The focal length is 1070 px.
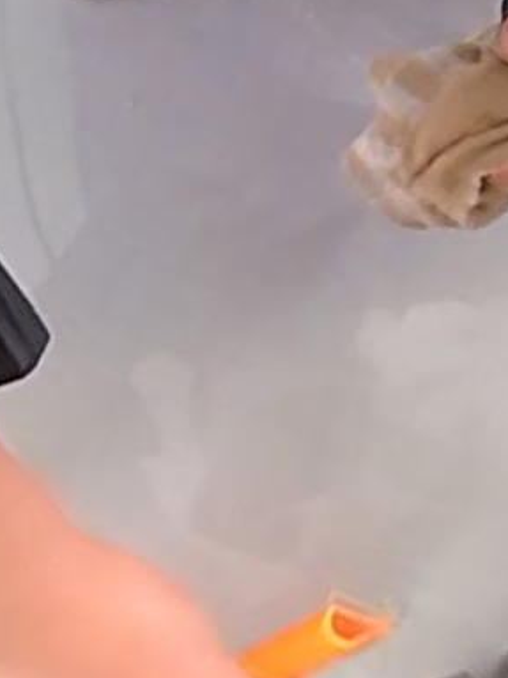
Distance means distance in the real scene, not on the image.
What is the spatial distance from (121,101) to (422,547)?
0.907ft

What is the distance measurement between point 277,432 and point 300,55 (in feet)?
0.659

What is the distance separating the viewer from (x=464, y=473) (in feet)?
1.736

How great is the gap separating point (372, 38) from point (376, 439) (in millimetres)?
215

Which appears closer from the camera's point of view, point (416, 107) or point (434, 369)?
point (416, 107)

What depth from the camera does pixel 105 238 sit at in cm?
55.4

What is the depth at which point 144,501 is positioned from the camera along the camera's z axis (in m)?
0.513

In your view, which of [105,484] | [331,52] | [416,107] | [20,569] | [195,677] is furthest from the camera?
[331,52]

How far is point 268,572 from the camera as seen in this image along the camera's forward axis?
1.689 feet

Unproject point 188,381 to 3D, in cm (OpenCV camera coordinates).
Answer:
(-3.2, 2.0, 53.0)

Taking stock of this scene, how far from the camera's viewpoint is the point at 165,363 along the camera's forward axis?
0.531 metres

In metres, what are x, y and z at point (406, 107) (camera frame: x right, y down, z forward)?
(0.064, -0.098, 0.442)

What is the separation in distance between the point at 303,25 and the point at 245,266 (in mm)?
138

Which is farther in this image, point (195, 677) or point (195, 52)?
point (195, 52)

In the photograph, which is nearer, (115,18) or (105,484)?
(105,484)

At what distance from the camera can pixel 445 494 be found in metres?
0.527

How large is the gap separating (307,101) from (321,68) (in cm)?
2.1

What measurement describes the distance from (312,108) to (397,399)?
15.9cm

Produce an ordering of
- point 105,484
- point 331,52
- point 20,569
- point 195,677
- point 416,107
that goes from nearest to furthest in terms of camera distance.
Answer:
point 20,569 → point 195,677 → point 416,107 → point 105,484 → point 331,52

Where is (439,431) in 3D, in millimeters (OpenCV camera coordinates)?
(92, 45, 534)

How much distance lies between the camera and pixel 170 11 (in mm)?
571

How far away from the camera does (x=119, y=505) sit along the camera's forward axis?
0.511 metres

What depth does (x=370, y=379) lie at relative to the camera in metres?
0.536
